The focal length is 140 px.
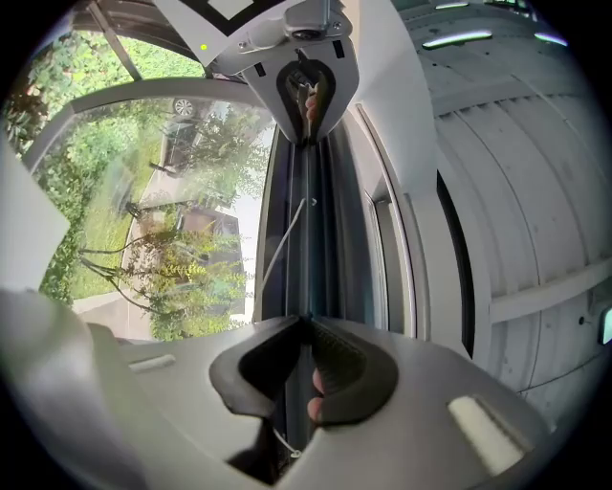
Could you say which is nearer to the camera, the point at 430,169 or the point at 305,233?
the point at 305,233

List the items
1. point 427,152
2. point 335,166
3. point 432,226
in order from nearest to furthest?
point 335,166 → point 427,152 → point 432,226

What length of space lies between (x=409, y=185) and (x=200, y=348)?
2.867ft

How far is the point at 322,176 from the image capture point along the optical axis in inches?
5.91

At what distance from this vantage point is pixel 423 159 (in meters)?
0.441

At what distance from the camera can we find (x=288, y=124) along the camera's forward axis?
12.3 centimetres

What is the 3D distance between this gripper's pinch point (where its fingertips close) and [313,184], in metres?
0.122

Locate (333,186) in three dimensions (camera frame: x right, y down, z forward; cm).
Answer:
(3.1, -6.4, 15.0)

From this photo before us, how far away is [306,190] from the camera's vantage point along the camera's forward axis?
140 millimetres

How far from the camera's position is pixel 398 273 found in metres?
0.648

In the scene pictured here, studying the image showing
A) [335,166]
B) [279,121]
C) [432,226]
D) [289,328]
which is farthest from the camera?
[432,226]

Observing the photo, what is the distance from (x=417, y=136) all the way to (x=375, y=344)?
2.020ft

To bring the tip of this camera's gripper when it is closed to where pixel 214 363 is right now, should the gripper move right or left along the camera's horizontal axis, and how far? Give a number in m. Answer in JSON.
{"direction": "left", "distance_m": 0.031}

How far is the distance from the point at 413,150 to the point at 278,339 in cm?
67.7

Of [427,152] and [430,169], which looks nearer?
[427,152]

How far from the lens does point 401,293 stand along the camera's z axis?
617 mm

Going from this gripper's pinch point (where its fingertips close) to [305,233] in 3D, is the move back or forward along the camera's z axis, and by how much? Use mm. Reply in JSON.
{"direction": "forward", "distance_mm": 23}

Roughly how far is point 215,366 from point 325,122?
19.7 centimetres

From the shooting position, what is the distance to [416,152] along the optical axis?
416 millimetres

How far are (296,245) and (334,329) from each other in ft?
0.245

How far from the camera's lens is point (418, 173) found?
20.58 inches

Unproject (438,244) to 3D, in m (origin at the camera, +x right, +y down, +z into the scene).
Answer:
(0.648, -0.003, 0.559)

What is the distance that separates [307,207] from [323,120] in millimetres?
91

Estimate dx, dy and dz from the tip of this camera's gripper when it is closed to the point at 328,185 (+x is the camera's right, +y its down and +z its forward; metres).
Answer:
(0.032, -0.118, 0.043)

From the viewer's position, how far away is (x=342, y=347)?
6.9 cm

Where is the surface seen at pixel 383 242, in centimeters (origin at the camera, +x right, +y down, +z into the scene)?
(42.6, -1.4, 72.7)

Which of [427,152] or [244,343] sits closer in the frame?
[244,343]
